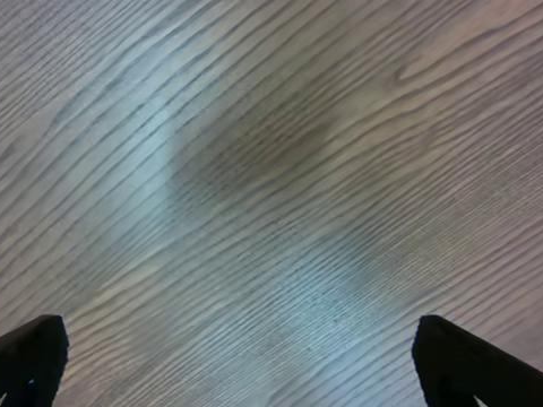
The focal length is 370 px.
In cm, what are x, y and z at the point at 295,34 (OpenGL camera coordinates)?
(1.6, 11.4, -24.9)

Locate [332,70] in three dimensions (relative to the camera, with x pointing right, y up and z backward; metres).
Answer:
(0.041, 0.092, -0.259)

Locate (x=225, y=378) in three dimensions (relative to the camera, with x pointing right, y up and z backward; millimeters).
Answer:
(-39, -148, -308)

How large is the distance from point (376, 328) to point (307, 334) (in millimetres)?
59

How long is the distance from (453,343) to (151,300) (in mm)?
243

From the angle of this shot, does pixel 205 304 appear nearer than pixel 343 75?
No

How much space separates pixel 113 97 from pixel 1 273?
0.159 meters

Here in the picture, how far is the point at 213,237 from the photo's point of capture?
0.905ft

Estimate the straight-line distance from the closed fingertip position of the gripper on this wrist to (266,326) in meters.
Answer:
0.217

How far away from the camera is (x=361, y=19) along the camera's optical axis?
25.4 centimetres

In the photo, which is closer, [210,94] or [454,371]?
[454,371]

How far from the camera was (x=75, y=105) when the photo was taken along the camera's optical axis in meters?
0.237

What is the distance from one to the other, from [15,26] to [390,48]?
0.824 ft

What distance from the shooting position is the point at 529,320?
1.112ft

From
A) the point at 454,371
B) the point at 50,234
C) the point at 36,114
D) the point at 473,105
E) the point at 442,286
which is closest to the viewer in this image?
the point at 454,371

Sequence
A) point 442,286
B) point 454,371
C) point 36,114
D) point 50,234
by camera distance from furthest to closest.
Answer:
point 442,286
point 50,234
point 36,114
point 454,371

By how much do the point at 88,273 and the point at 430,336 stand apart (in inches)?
9.89

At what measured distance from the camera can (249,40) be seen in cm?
24.5

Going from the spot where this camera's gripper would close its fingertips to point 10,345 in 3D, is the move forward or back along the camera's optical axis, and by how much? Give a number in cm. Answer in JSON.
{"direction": "back", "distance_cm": 2.5}

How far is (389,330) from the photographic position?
32.0 cm

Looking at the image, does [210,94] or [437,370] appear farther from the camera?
[210,94]

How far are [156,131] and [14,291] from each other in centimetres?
16.7

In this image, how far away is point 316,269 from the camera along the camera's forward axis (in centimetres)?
29.5

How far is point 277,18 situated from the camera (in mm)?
245

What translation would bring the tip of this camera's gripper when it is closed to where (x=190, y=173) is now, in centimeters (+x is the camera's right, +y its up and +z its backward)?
(-4.9, 5.6, -16.7)

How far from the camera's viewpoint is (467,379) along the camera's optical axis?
0.078 metres

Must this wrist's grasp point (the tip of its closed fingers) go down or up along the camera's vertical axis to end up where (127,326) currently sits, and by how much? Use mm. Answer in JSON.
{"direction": "down", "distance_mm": 64}
